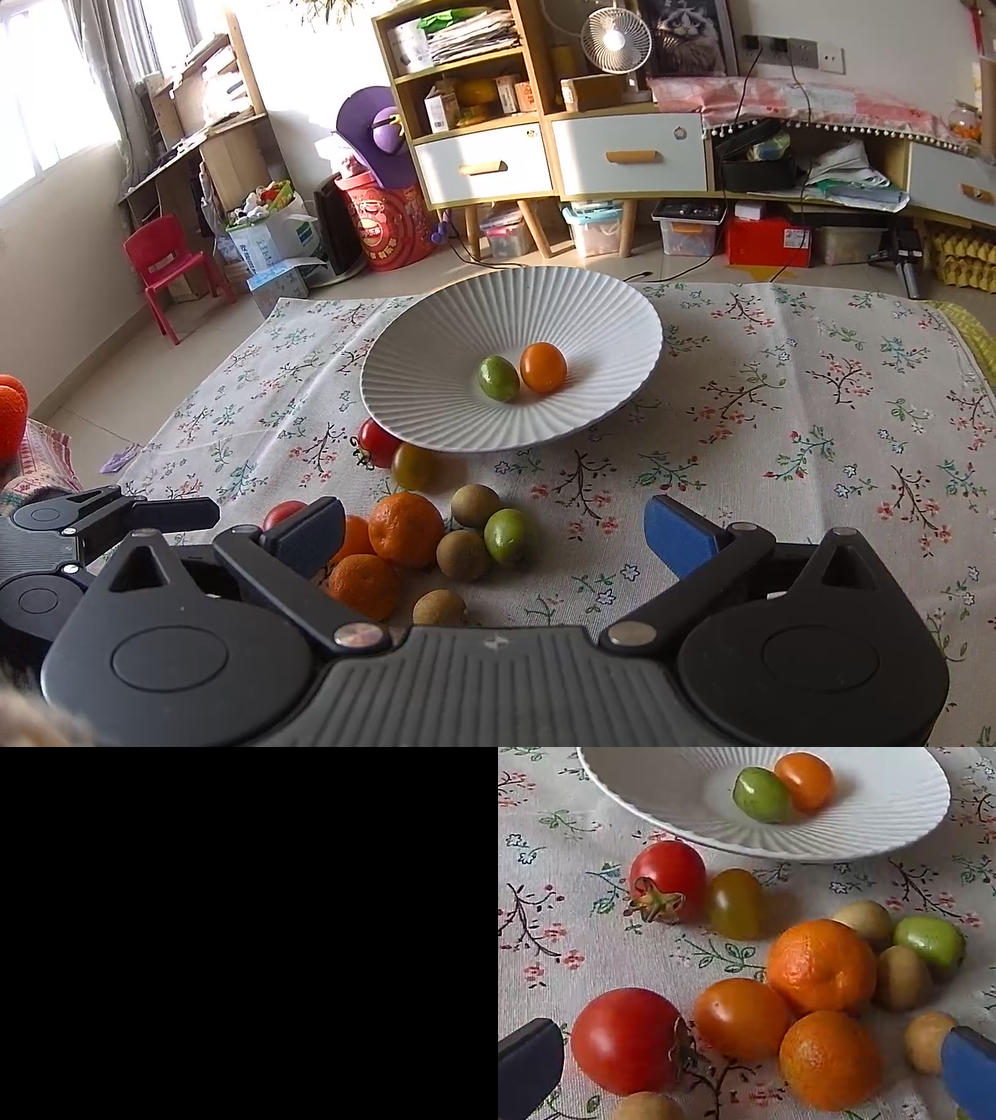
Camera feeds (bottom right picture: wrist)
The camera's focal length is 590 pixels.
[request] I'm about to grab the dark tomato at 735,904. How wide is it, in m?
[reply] 0.024 meters.
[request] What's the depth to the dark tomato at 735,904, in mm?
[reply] 250 millimeters.
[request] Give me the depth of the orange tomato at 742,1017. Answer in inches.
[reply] 8.0 inches.
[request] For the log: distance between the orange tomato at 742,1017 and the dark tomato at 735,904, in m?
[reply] 0.061 meters.
